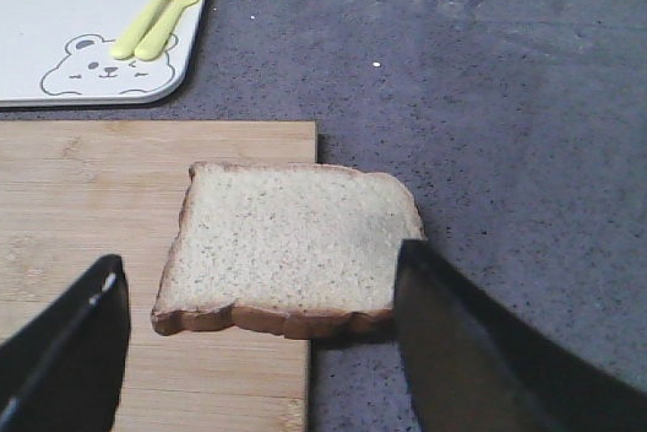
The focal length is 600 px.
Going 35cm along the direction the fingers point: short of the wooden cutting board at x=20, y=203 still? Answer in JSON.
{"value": false}

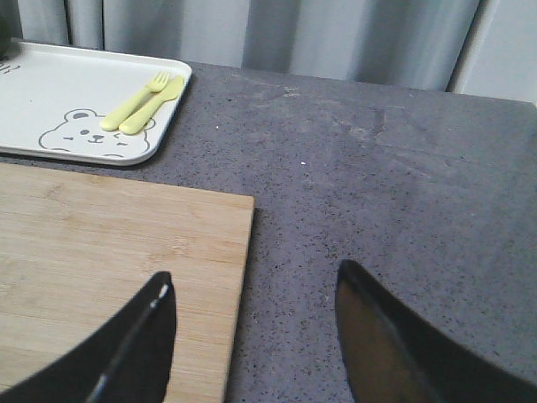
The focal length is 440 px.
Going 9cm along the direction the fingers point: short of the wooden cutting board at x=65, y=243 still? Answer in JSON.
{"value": true}

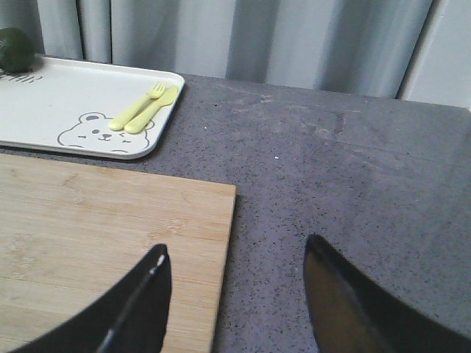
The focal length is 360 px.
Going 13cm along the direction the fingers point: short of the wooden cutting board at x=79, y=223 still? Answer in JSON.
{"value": true}

